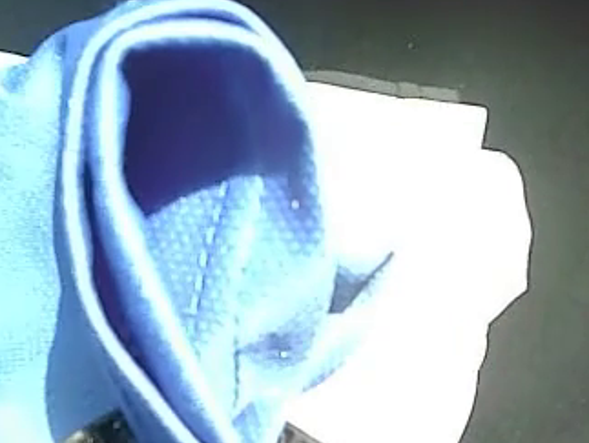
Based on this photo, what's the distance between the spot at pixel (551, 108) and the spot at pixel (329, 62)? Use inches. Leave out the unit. 3.4
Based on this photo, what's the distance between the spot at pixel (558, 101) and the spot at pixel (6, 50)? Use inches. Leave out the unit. 7.4
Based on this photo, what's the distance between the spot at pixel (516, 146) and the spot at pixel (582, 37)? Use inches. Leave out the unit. 2.0
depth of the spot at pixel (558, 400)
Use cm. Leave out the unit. 28.6
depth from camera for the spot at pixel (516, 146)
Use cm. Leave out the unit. 29.7
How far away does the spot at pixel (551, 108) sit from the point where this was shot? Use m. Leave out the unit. 0.305
